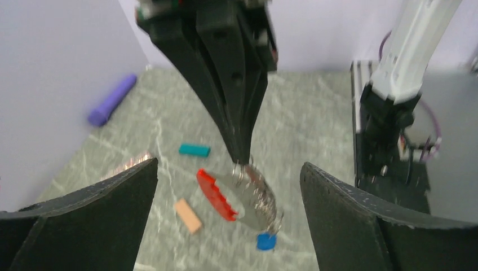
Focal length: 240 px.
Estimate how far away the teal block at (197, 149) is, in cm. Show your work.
Real size ≈ 7.8 cm
Edges: (179, 147), (210, 152)
Size in pixels = √((210 - 179)² + (152 - 147)²) = 31 px
Distance from the camera = focal length × real size / size in pixels = 240 × 7.8 / 31 = 60.4 cm
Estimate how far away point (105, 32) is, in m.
0.72
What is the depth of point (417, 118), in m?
0.55
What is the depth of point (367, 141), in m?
0.52
